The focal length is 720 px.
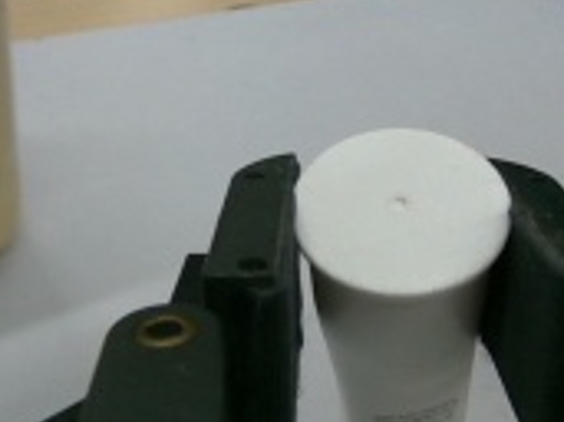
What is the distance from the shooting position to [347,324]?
0.09 metres

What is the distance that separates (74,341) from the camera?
0.23 meters

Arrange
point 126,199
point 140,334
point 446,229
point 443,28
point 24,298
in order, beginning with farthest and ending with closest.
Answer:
point 443,28 > point 126,199 > point 24,298 > point 446,229 > point 140,334

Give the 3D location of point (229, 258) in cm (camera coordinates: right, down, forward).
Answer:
(-0.6, 0.5, 8.0)

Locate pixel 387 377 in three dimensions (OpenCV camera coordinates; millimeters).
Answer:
(15, 23, 99)

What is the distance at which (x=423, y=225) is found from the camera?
9.2 centimetres

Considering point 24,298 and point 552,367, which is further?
point 24,298

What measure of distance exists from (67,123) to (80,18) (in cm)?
13.7

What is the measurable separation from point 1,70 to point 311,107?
0.18 metres

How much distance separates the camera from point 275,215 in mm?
90

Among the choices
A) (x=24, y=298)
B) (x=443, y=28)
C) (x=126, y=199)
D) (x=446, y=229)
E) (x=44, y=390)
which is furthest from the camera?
(x=443, y=28)

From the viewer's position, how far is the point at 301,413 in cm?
22.5

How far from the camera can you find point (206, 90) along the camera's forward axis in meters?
0.36

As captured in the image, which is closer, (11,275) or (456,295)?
(456,295)

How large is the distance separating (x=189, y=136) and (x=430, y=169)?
23.5cm

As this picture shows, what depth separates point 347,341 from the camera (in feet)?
0.32

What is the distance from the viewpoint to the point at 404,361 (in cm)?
9.6

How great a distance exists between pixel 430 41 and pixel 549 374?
1.289 feet

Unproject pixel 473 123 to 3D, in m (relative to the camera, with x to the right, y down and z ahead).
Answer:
(0.103, -0.047, 0.377)

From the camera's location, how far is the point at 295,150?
33.0 cm

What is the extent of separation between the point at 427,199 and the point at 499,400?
0.17 m

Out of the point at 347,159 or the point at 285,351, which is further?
the point at 347,159

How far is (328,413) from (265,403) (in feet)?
0.50
